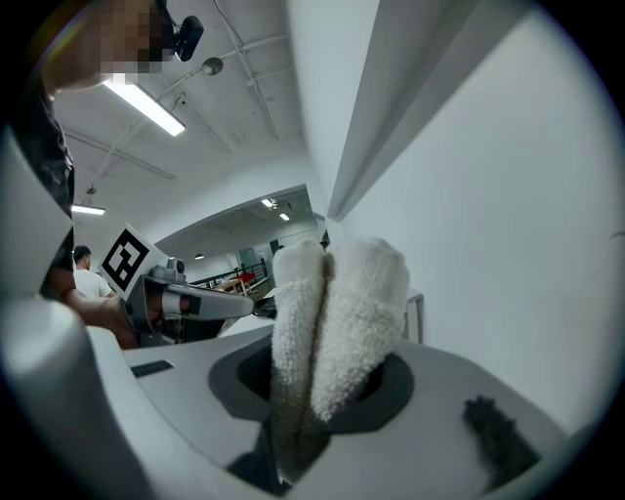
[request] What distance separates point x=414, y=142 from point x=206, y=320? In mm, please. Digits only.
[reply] 670
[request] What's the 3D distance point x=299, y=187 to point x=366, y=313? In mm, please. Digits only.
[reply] 2562
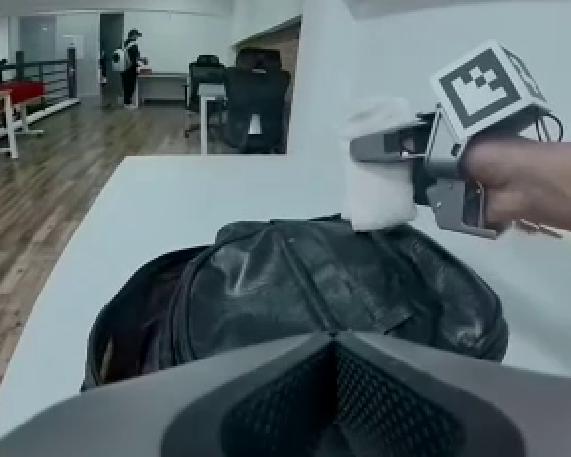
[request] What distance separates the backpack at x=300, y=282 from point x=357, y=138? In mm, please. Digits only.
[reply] 163
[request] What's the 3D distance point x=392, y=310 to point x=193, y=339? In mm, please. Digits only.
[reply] 168
